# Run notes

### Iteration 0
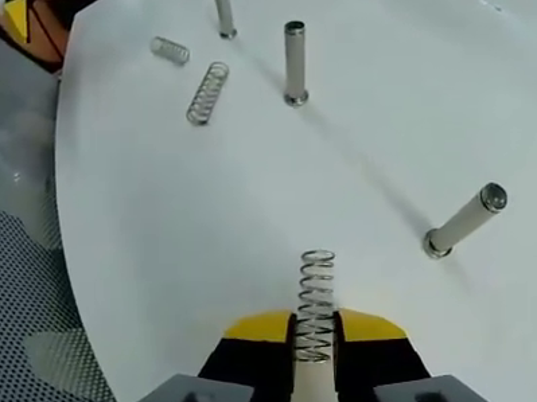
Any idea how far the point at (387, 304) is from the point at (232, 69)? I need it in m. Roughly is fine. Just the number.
0.20


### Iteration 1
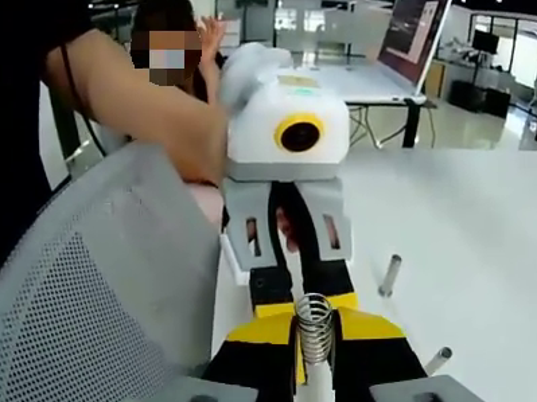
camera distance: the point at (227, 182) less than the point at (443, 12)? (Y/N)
Y.

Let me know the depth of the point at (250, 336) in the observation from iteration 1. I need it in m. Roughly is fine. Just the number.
0.09

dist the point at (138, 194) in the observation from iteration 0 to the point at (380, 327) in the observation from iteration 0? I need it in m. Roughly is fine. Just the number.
0.15


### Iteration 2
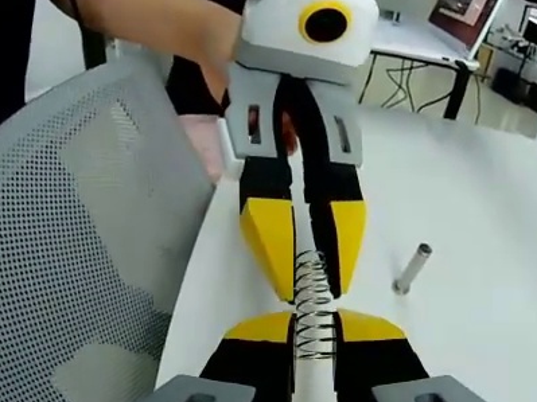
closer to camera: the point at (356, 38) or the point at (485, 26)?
point at (356, 38)

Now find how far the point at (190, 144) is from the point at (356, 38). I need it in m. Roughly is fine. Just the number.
0.22

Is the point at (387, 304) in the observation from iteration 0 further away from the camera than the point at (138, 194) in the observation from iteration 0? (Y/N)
N.


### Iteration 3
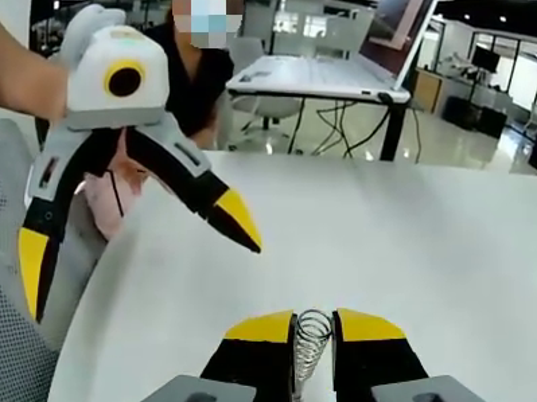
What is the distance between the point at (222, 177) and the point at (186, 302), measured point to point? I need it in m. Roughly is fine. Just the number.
0.23

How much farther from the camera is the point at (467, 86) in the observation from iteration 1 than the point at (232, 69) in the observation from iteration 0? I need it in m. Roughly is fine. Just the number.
3.46


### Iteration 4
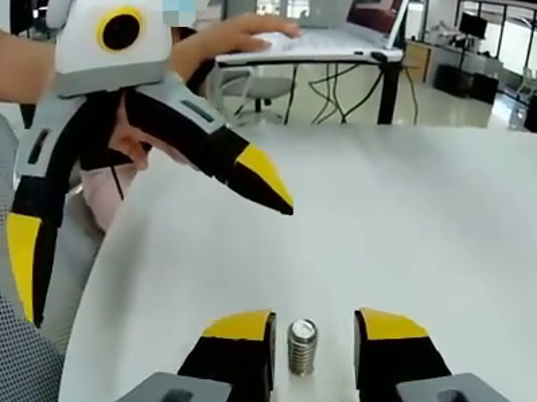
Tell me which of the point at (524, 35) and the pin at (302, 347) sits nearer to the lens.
pin at (302, 347)

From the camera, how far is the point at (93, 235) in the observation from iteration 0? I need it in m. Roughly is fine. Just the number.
0.16

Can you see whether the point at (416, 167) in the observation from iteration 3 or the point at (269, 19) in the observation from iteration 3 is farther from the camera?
point at (269, 19) in the observation from iteration 3


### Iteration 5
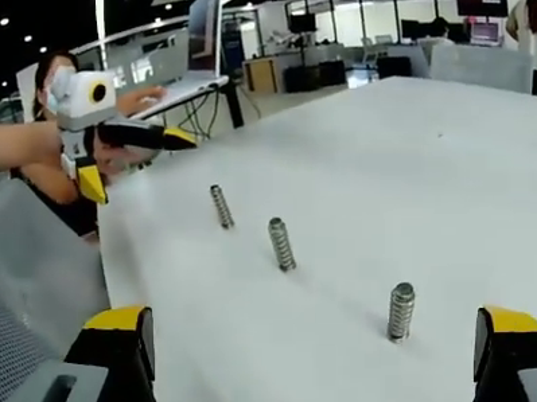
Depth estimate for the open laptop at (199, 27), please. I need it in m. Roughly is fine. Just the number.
0.67

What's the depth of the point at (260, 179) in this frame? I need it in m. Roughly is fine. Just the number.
0.47

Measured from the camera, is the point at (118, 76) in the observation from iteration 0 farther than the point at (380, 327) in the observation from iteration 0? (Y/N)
Y.

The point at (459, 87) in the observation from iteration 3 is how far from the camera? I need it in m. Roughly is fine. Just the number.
3.76

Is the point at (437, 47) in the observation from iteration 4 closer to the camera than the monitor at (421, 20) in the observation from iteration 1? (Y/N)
N.

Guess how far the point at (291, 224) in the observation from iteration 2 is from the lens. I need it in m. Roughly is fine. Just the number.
0.13

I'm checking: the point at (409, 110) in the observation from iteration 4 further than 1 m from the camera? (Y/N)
Y.

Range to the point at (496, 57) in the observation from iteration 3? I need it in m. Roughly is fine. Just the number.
3.04

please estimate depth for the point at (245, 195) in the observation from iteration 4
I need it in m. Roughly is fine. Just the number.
0.18

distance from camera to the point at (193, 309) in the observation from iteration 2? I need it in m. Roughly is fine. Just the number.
0.22

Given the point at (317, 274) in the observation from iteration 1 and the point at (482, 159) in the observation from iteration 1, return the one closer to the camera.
point at (317, 274) in the observation from iteration 1

